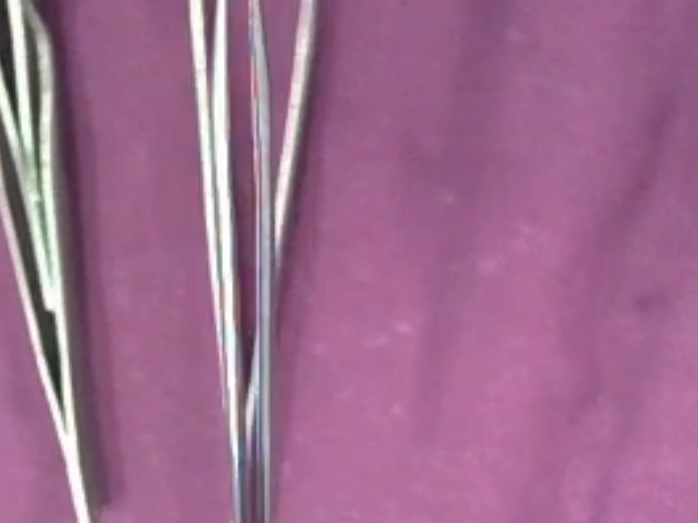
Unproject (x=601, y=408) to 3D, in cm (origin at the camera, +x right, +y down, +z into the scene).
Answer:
(4.4, 2.6, 20.3)

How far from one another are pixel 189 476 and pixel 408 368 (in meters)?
0.055

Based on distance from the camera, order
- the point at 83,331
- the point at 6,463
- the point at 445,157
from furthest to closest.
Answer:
the point at 6,463 > the point at 83,331 > the point at 445,157

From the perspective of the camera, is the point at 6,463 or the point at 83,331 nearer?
the point at 83,331

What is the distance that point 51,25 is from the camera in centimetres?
17.8

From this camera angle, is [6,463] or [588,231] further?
[6,463]

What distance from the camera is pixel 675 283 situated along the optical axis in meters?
0.187

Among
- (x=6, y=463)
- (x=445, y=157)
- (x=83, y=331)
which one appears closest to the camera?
(x=445, y=157)

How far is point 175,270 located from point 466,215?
0.169 ft

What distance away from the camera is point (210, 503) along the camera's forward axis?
9.10 inches

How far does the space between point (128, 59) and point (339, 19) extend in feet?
0.111

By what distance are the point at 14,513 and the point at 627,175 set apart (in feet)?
0.484

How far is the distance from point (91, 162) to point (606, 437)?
0.336 ft

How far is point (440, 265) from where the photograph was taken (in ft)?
0.629

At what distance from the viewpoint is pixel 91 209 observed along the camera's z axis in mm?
195

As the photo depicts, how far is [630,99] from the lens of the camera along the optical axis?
172mm

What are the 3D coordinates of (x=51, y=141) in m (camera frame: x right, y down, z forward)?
(-0.048, -0.019, 0.185)

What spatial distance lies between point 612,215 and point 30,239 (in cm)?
9.6

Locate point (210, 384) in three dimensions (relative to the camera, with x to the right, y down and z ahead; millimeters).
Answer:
(-26, 23, 213)

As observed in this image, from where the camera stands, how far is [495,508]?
0.220 metres

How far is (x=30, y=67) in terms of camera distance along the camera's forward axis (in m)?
0.180

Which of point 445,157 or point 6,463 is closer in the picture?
point 445,157

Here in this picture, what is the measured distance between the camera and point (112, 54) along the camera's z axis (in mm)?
179
